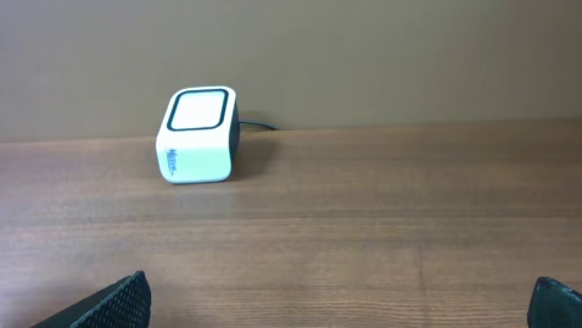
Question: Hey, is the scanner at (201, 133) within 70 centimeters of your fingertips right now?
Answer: Yes

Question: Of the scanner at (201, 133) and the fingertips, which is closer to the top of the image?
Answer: The scanner at (201, 133)

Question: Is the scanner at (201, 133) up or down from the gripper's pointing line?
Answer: Down

